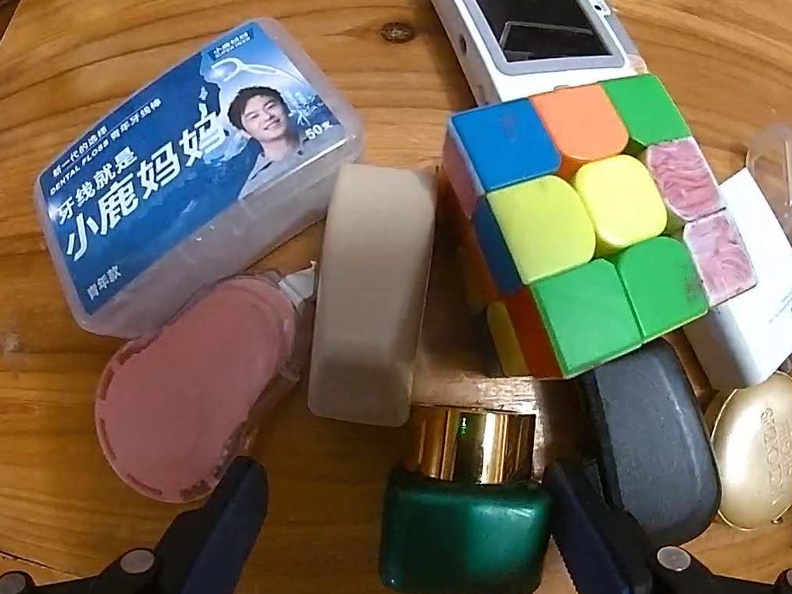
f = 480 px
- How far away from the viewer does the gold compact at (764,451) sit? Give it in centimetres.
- About 11.4 cm.
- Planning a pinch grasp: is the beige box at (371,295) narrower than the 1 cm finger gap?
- Nope.
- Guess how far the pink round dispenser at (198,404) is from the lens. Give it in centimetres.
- About 11.6 cm.
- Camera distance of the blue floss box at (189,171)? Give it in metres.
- About 0.102 m.
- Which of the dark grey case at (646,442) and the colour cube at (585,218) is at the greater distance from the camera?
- The dark grey case.
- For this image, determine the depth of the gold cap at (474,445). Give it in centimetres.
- About 10.1 cm.
